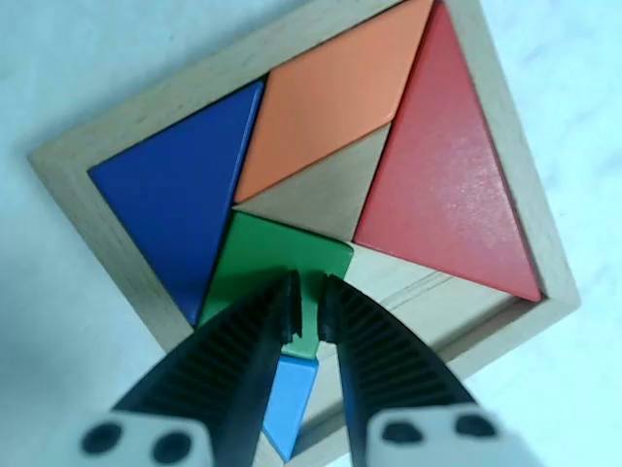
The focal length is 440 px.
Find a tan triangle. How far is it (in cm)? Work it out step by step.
Pixel: (321, 199)
Endpoints: (311, 165), (350, 239)
Size in pixels = √((350 - 311)² + (239 - 165)²) = 84 px
Actual size ≈ 2.4 cm
Distance = focal length · actual size / size in pixels = 440 · 2.4 / 84 = 12.6 cm
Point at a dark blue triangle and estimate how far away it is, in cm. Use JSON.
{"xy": [167, 187], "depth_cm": 11.2}
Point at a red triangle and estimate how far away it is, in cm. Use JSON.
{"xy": [439, 213], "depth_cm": 13.0}
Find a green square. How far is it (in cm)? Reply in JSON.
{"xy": [262, 248], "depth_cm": 11.9}
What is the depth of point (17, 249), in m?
0.116
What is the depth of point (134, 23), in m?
0.111
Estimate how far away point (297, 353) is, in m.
0.129
